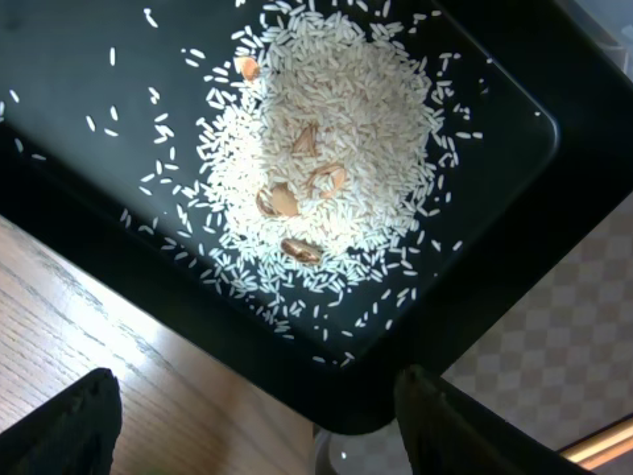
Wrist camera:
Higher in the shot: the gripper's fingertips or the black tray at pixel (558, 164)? The black tray at pixel (558, 164)
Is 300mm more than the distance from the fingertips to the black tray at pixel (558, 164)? Yes
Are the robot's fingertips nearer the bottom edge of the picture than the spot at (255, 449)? No
